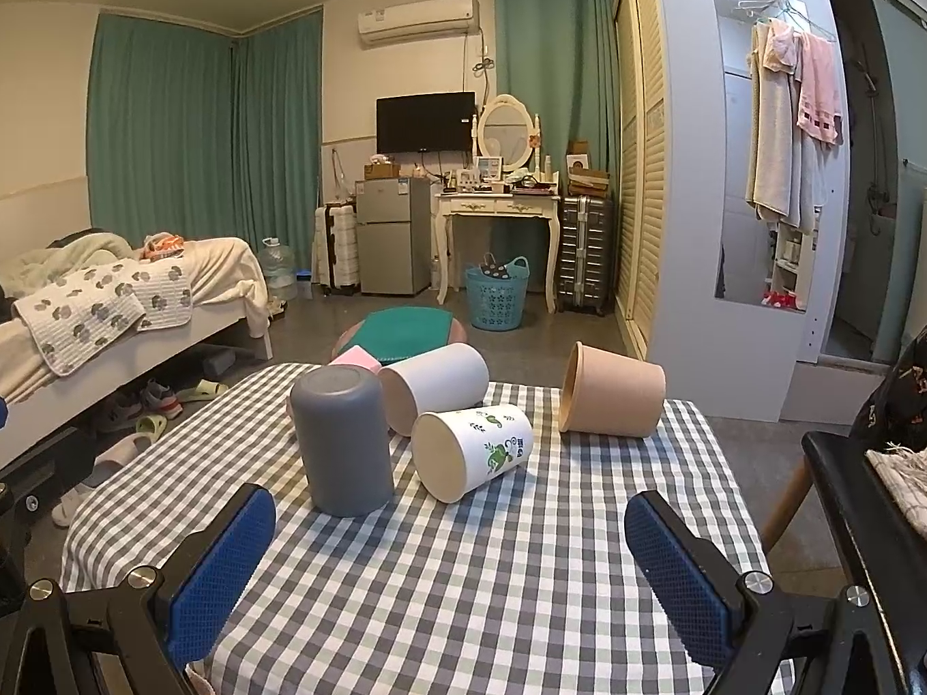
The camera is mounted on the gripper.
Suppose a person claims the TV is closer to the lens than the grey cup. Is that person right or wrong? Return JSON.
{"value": "wrong"}
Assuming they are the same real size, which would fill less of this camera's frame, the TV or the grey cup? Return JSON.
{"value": "the TV"}
